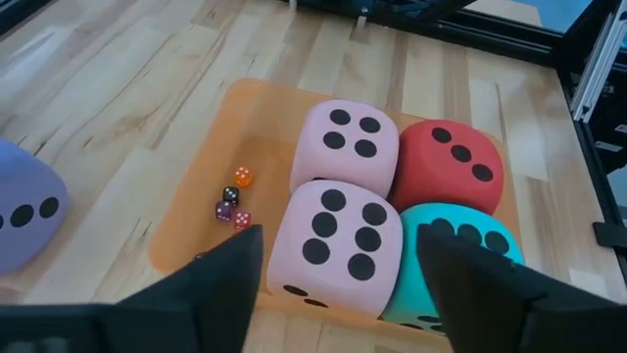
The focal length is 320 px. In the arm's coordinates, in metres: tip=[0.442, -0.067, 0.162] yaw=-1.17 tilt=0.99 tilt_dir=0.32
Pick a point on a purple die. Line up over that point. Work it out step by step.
Purple die: pixel (33, 191)
Where the gripper would land: (305, 333)
Gap right in the image ≈ -0.205 m
Gap up in the image ≈ 0.080 m
Image right, in the arm's axes = (cos(yaw), sin(yaw)) = (cos(-1.17), sin(-1.17)) = (0.390, -0.921)
Image up, in the arm's axes = (-sin(yaw), cos(yaw)) = (0.921, 0.390)
Move = gap right × image right + gap up × image up = -0.205 × (0.390, -0.921) + 0.080 × (0.921, 0.390) = (-0.006, 0.220) m
Goal = tip + move = (0.442, -0.067) + (-0.006, 0.220) = (0.436, 0.153) m
Distance to move = √((-0.006)² + 0.220²) = 0.220 m
Lined up before the move (within 0.02 m)? 0.220 ≥ 0.02, so no
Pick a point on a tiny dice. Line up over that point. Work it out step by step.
Tiny dice: pixel (242, 216)
Where the gripper would land: (305, 333)
Gap right in the image ≈ -0.057 m
Gap up in the image ≈ 0.088 m
Image right, in the arm's axes = (cos(yaw), sin(yaw)) = (cos(-1.17), sin(-1.17)) = (0.390, -0.921)
Image up, in the arm's axes = (-sin(yaw), cos(yaw)) = (0.921, 0.390)
Move = gap right × image right + gap up × image up = -0.057 × (0.390, -0.921) + 0.088 × (0.921, 0.390) = (0.059, 0.087) m
Goal = tip + move = (0.442, -0.067) + (0.059, 0.087) = (0.501, 0.020) m
Distance to move = √(0.059² + 0.087²) = 0.105 m
Lined up before the move (within 0.02 m)? 0.105 ≥ 0.02, so no
